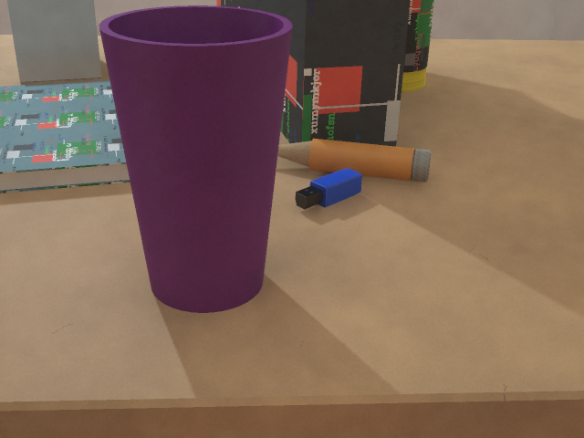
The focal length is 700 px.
What's the z-distance of the spot at pixel x=397, y=373 from the camera? (in inches) Round it. Leave out the unit. Answer: 9
Which has the larger depth value, the plug near x=329, y=189 or the cup near x=200, y=143? Answer: plug
Which is closest to the camera between the marker near x=360, y=159 and the spot at pixel x=108, y=11? Answer: marker near x=360, y=159
What distance separates the spot at pixel x=420, y=48 from the camera? (in inches) Round it. Leave out the unit. Answer: 21
Estimate depth: the spot at pixel x=244, y=195. (in inches) Round it. Leave out the unit. Answer: 10
depth from camera for the spot at pixel x=163, y=297
(in inches) Round it. Leave out the unit. Answer: 11
distance camera the spot at pixel x=380, y=127
(in inches) Round it. Leave out the unit. Answer: 16
I'd like the distance from the camera to the spot at pixel x=98, y=251. (in inches) Round it. Leave out the unit. Answer: 12
